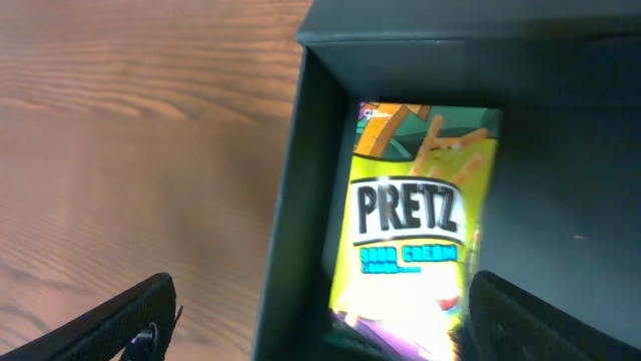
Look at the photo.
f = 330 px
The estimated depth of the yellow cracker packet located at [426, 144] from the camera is 7 inches.
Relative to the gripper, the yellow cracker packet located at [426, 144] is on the right.
